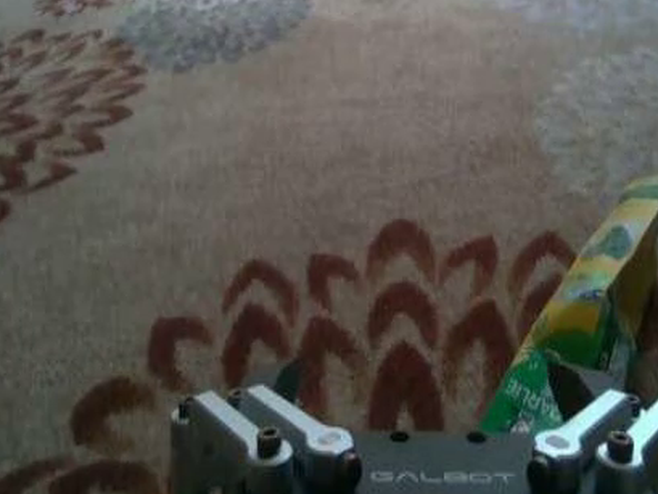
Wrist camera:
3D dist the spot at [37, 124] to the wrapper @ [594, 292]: 0.675 metres
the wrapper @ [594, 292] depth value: 0.303 metres
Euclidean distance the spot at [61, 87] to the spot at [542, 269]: 0.682 metres
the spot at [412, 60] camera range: 0.666 metres
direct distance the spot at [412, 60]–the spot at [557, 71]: 0.183 metres
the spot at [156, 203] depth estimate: 0.543 metres
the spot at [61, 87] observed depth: 0.773 metres
